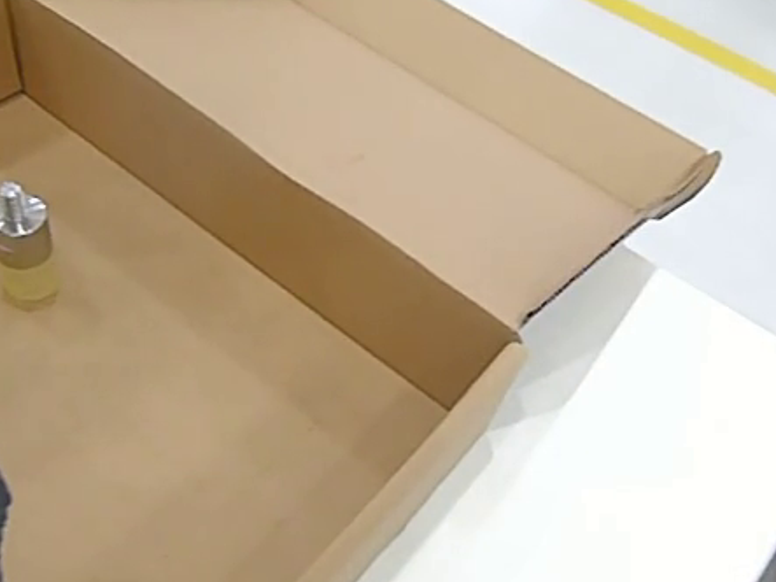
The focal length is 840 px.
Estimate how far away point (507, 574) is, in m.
0.355
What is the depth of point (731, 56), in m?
1.905
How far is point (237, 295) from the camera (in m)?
0.413
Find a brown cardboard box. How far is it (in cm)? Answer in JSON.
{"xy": [309, 390], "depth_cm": 38.7}
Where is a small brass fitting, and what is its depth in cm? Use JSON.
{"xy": [25, 256], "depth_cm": 36.6}
